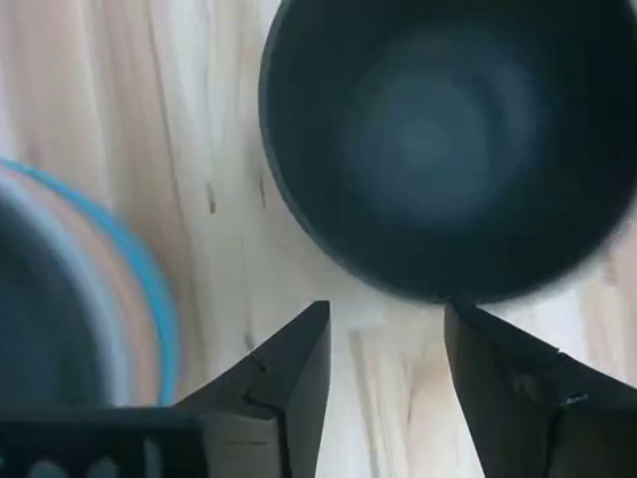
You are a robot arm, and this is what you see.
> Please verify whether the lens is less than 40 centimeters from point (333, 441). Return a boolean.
True
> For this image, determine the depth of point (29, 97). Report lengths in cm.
22.8 centimeters
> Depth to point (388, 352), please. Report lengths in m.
0.230 meters
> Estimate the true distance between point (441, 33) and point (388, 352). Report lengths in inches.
6.3 inches
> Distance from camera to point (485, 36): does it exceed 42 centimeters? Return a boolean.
False
